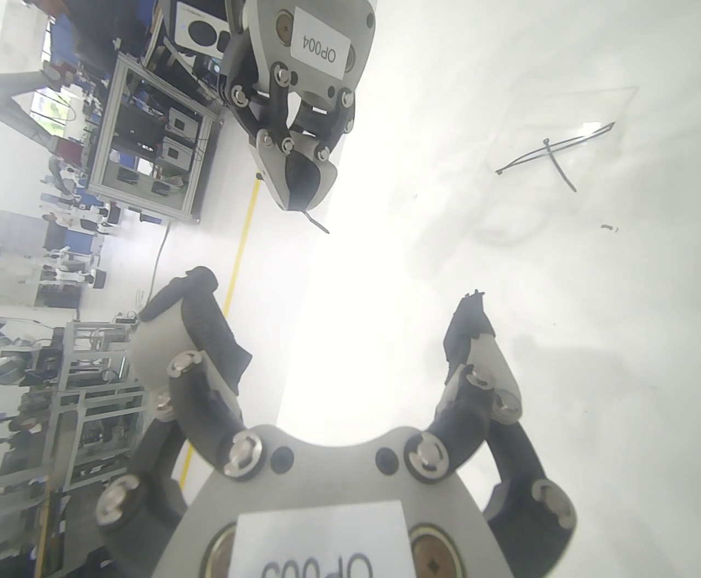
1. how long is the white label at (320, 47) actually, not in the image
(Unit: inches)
1.3 in
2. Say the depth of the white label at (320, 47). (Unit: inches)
5.0 in
